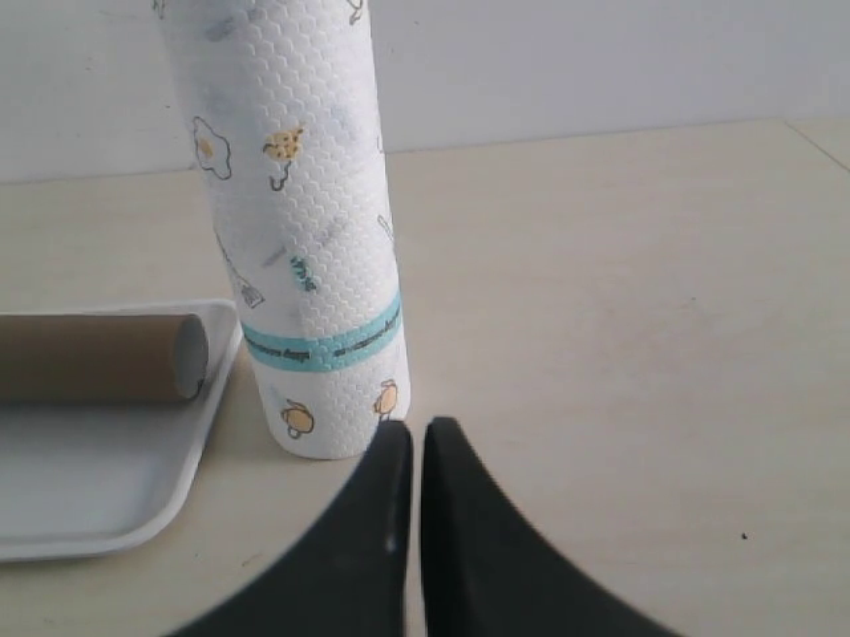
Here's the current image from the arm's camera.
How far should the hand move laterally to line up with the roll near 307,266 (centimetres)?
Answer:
left 4.7 cm
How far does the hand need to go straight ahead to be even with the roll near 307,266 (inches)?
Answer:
~6.5 in
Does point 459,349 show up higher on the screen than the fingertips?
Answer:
yes
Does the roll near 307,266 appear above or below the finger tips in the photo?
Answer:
above
